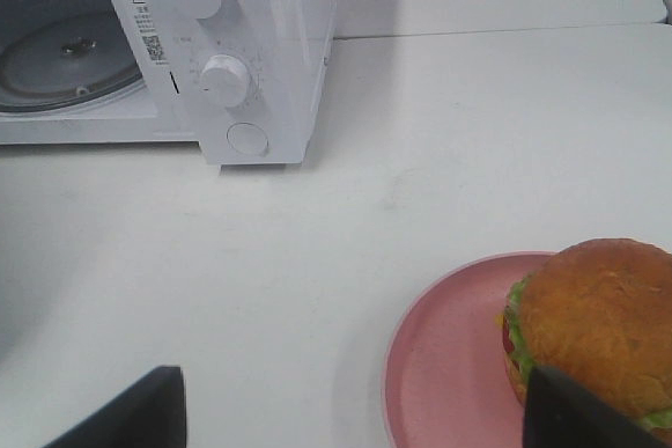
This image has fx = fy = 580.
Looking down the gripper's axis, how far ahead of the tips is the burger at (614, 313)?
0.157m forward.

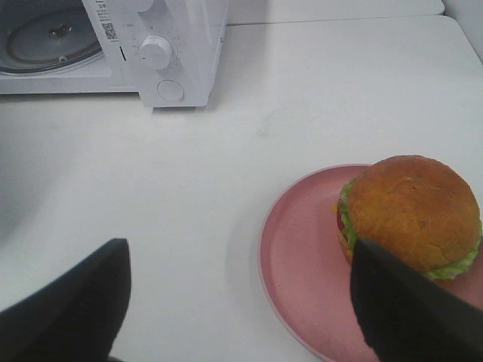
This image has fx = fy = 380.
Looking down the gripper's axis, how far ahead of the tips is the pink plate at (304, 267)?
0.201m forward.

